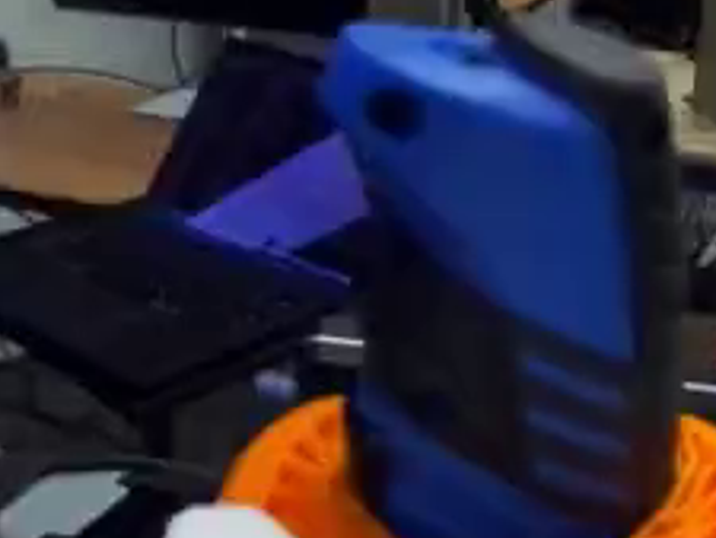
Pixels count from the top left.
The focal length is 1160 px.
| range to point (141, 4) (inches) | 72.3 |
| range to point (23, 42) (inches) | 89.0 |
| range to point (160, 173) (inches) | 46.1 |
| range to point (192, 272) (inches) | 39.3 |
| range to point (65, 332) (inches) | 35.2 |
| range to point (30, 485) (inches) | 16.0 |
